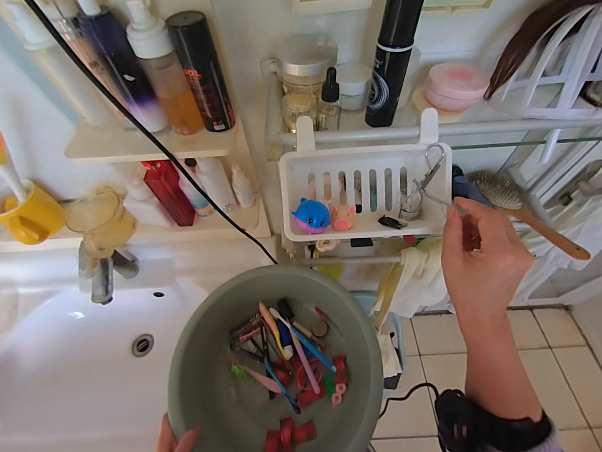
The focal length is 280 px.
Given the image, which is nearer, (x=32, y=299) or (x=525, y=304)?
(x=32, y=299)

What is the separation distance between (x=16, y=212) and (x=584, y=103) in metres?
0.816

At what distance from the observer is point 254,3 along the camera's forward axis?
1.075 ft

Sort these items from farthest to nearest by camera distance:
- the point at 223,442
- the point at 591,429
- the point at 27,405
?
the point at 591,429 → the point at 27,405 → the point at 223,442

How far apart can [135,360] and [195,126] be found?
0.745 metres

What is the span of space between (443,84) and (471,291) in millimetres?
252

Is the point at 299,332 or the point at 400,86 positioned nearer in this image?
the point at 400,86

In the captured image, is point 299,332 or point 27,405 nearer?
point 299,332

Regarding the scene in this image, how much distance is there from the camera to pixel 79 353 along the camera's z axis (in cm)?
74.5

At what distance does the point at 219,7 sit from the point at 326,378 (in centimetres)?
62.3

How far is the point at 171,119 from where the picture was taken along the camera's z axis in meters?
0.382

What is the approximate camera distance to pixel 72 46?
1.032 ft

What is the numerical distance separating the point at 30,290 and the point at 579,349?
2.270 m

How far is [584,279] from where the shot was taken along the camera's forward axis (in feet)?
4.095

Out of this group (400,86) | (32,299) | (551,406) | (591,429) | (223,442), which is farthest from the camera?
(551,406)

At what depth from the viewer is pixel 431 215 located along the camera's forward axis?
0.378m

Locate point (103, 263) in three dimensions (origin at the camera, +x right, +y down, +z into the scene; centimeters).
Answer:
(-46.7, 8.9, 65.1)

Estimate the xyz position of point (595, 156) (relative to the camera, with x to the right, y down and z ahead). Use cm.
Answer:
(58.8, -13.8, 55.1)

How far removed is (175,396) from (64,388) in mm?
486

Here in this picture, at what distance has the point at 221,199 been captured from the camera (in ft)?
1.715

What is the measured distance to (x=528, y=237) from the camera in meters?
0.770

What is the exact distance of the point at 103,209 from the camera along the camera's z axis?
0.551 metres

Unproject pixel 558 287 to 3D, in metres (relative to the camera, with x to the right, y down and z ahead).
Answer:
(1.304, 0.314, 1.399)
